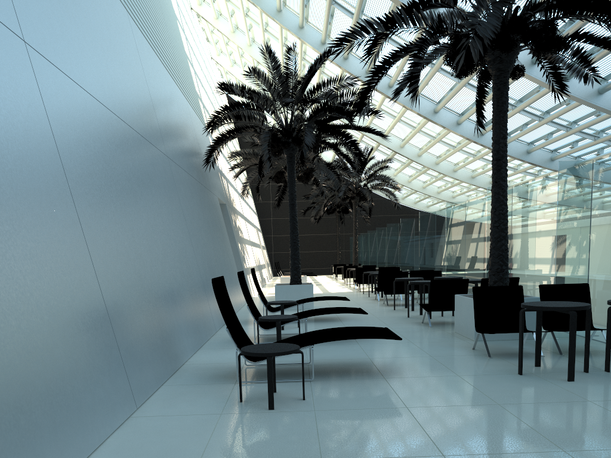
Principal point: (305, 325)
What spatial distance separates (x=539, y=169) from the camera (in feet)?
74.0

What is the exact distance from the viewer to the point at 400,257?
854 inches

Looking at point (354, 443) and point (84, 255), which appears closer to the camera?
point (354, 443)

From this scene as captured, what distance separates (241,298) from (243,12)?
13.4 meters

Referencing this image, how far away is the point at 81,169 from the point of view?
4.92m

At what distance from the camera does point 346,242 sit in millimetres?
38329

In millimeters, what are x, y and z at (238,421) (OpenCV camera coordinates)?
(-558, 802, 4361)

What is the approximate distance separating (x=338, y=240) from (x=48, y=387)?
32.7 meters

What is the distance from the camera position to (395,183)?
26.6 metres

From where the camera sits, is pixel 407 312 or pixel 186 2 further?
pixel 186 2

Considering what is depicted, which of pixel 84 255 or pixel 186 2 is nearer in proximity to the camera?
pixel 84 255

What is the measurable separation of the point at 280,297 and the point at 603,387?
9246 mm

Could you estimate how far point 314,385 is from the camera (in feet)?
18.1

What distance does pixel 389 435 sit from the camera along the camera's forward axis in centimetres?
393

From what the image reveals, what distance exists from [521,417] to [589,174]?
16.9 feet

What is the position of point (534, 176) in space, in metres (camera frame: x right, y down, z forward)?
(10.01, -6.50, 22.71)

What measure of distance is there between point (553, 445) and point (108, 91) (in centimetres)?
637

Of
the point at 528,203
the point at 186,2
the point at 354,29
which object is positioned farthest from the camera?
the point at 186,2

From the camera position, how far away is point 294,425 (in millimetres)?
4211

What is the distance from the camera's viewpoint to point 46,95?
4.53 meters

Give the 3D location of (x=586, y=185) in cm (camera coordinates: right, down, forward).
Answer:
(416, -207, 770)

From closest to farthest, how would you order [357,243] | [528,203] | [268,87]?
[528,203] < [268,87] < [357,243]

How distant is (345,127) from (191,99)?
4921mm
